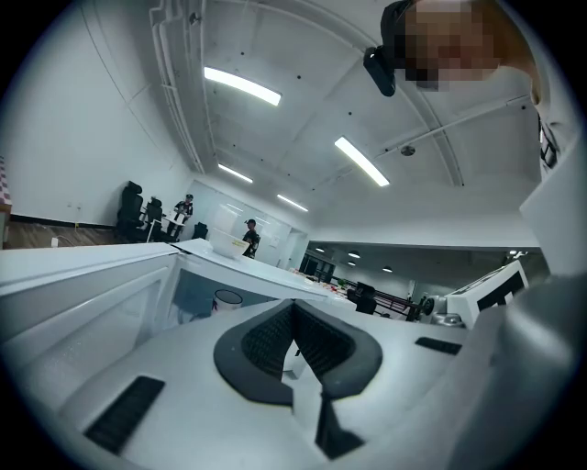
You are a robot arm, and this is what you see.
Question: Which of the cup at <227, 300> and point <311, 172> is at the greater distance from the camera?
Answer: Point <311, 172> is farther.

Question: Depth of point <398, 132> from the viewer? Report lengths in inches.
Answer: Roughly 70.3 in.

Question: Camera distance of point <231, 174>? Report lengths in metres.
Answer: That's 5.123 m.

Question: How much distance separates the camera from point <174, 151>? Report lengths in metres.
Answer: Its depth is about 2.919 m.

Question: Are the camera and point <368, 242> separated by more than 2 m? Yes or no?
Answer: yes

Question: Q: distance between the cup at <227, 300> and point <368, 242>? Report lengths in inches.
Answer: About 139.6 in.

